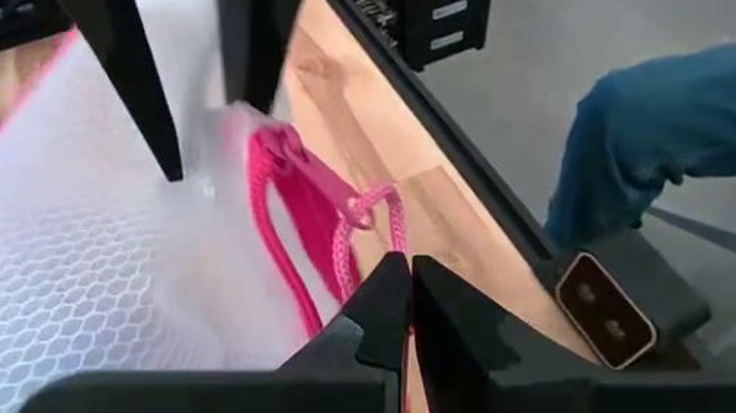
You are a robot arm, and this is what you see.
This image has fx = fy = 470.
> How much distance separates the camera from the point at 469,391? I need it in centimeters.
6.6
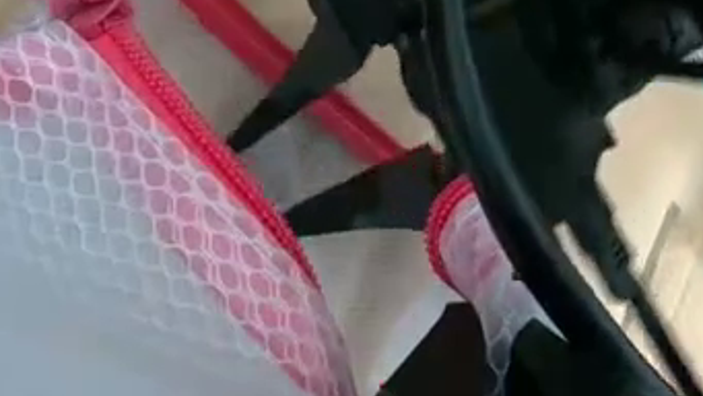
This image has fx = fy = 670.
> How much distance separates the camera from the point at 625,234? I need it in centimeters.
38.0
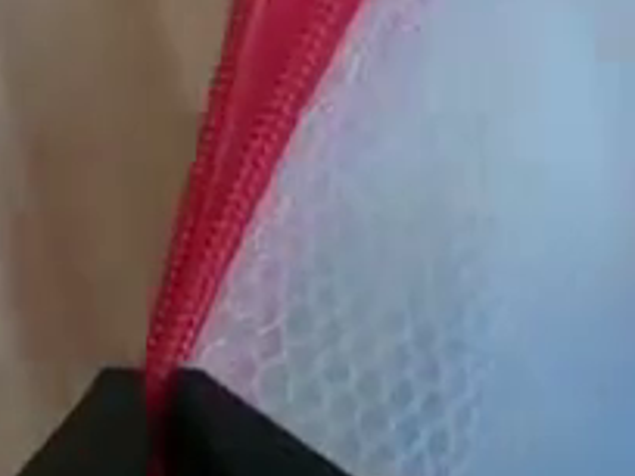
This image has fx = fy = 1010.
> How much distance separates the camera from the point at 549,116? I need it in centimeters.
20.5
